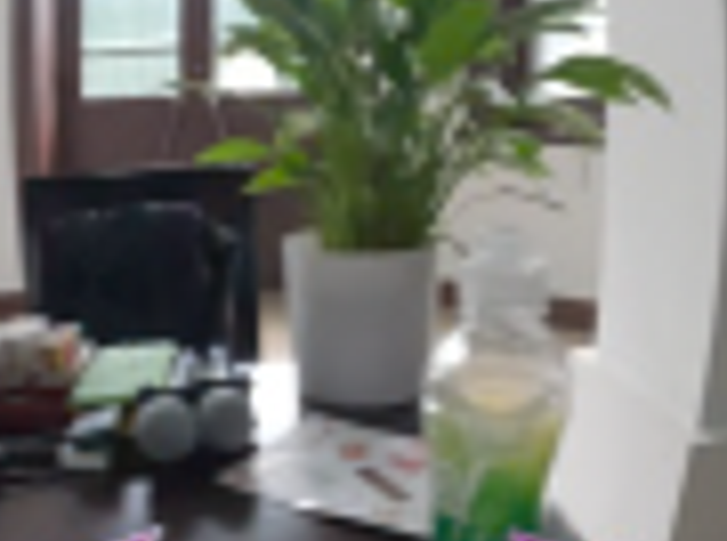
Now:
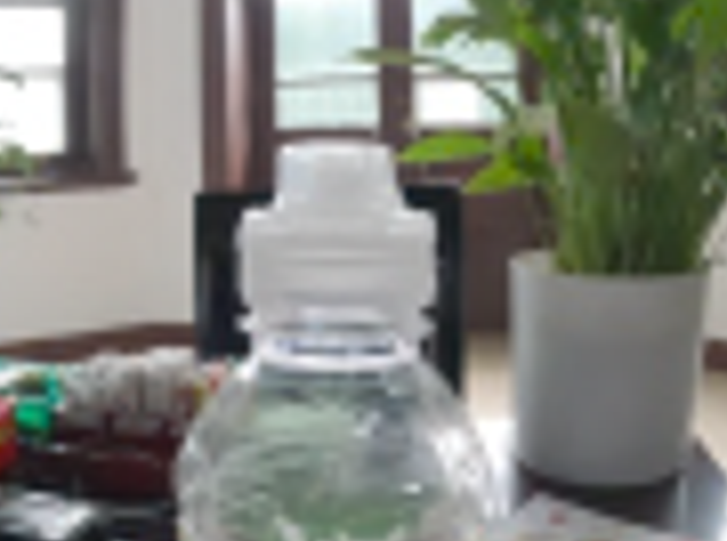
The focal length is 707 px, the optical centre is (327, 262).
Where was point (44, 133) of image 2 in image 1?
out of view
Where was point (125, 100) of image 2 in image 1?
out of view
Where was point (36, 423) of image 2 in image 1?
out of view
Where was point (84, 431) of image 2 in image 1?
out of view
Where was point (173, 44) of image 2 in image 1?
out of view
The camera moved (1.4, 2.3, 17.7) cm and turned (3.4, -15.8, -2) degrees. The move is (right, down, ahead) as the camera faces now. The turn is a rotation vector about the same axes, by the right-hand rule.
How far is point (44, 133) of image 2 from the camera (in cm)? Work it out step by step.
Match in image 1: out of view, so can't triangulate
Depth by eye ≈ 345.2 cm
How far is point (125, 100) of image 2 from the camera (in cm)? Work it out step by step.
Match in image 1: out of view, so can't triangulate
Depth by eye ≈ 350.3 cm
